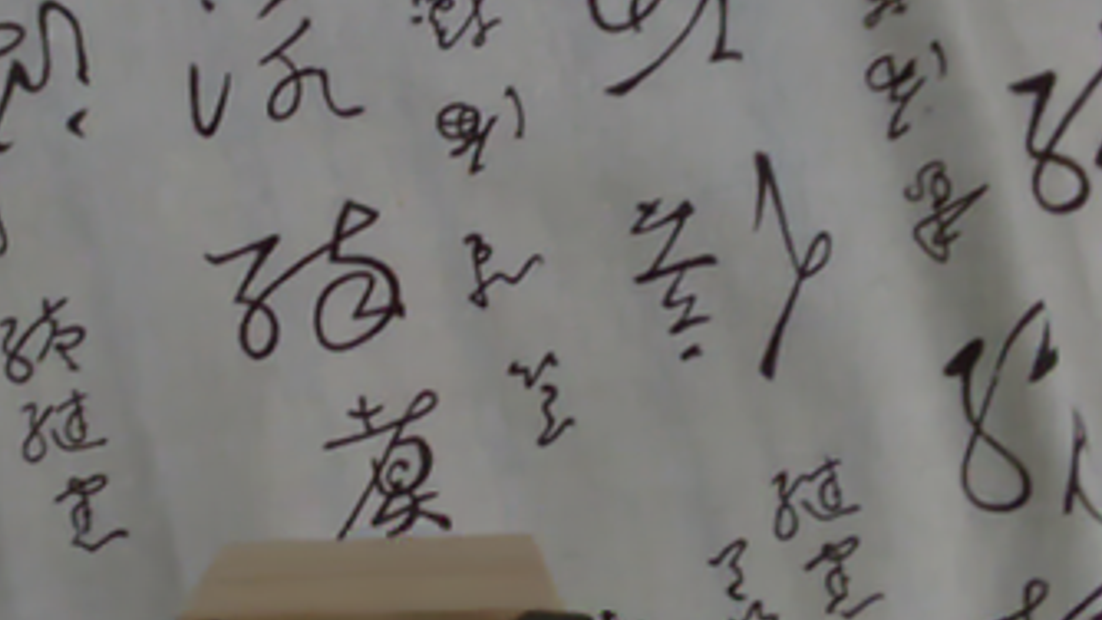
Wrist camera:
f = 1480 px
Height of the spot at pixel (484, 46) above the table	0.0 centimeters
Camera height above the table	33.7 centimeters
